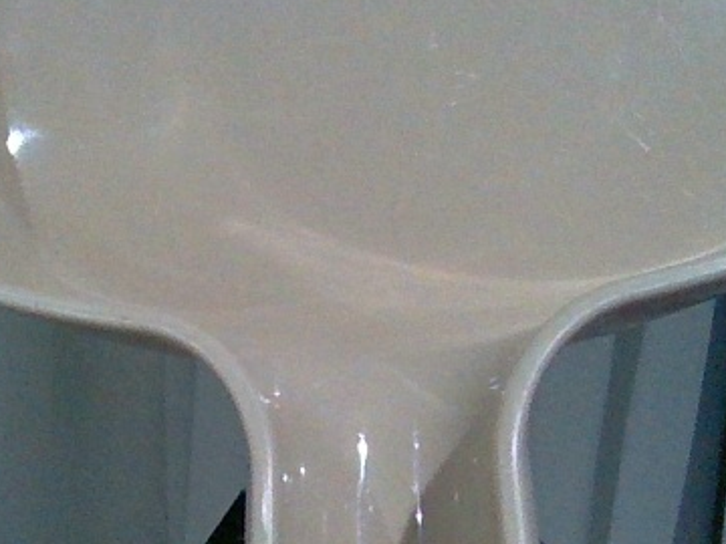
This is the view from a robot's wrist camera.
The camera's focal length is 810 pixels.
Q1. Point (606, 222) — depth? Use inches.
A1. ~6.2 inches

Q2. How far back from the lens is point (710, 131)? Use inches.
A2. ~6.4 inches

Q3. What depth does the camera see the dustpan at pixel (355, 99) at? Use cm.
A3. ~17.5 centimeters

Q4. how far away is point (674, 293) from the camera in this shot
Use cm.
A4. ~8.5 centimeters

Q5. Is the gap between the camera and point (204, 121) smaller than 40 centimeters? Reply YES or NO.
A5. YES

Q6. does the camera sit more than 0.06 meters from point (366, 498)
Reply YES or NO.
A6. YES

